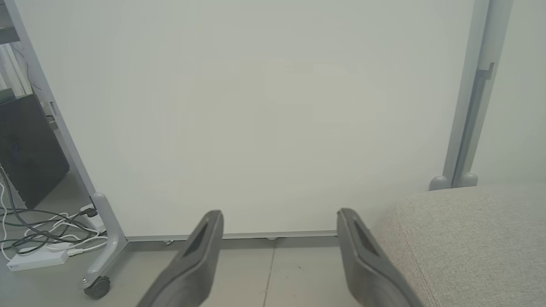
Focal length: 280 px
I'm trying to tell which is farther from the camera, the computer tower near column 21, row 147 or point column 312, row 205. The computer tower near column 21, row 147 is further away.
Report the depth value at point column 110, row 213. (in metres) The camera is 0.831 metres from point column 110, row 213.
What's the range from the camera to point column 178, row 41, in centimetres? About 64.1 centimetres.
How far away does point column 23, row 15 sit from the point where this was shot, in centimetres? 64.3 centimetres.
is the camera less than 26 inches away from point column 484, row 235 yes
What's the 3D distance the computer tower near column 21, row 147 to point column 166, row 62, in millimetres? They're about 1182 millimetres apart.
